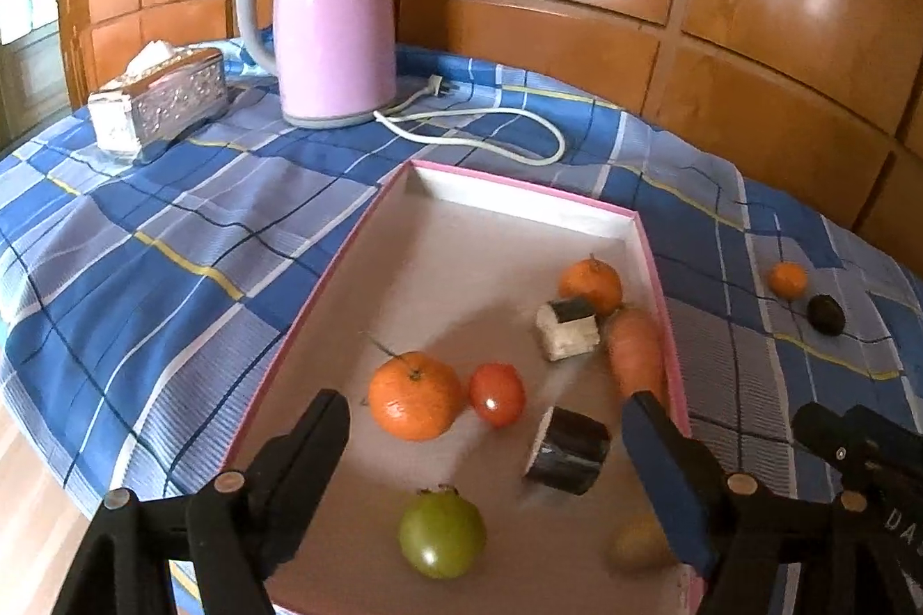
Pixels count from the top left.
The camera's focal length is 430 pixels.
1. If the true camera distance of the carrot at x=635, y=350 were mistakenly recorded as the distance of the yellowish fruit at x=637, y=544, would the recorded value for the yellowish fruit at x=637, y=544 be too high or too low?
too high
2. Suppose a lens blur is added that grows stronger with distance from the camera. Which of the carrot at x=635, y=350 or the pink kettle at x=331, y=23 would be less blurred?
the carrot
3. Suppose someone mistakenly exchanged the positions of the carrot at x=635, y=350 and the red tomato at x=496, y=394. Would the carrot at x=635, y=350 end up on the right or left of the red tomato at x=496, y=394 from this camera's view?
left
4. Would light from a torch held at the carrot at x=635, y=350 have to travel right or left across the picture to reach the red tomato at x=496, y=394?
left
